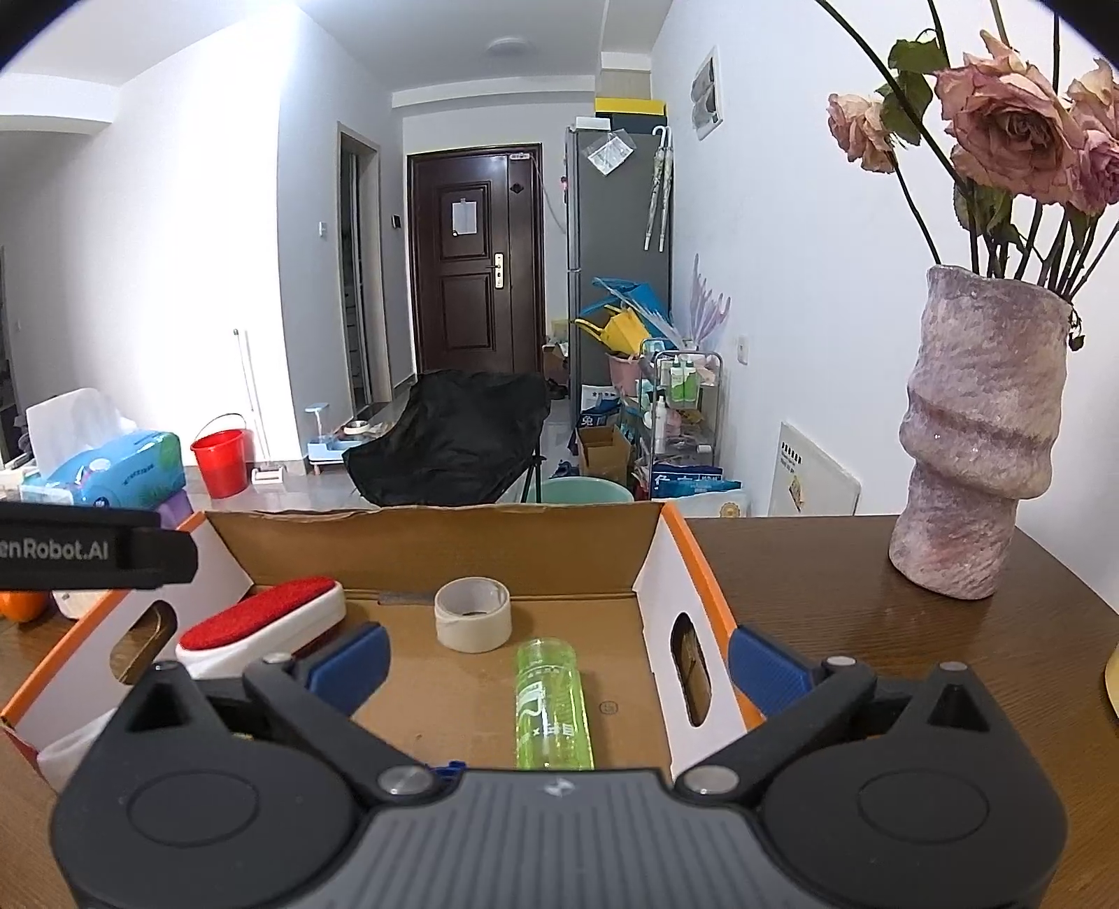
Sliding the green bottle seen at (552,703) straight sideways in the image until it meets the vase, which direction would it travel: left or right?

right

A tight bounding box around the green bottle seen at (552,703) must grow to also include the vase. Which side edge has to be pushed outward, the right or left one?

right

